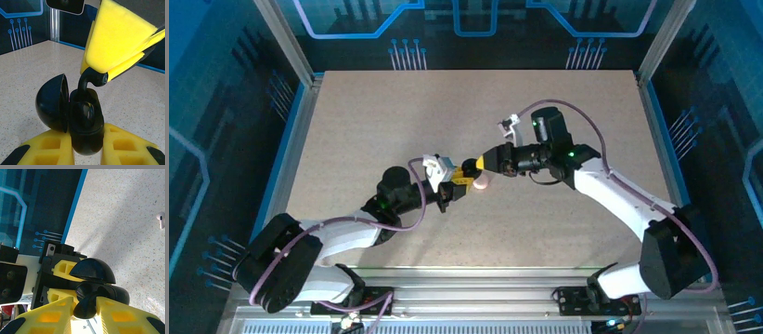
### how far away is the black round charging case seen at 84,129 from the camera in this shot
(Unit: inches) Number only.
2.7

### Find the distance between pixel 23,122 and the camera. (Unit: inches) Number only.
11.9

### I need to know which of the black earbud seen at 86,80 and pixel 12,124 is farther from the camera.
pixel 12,124

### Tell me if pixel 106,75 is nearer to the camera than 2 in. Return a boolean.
false

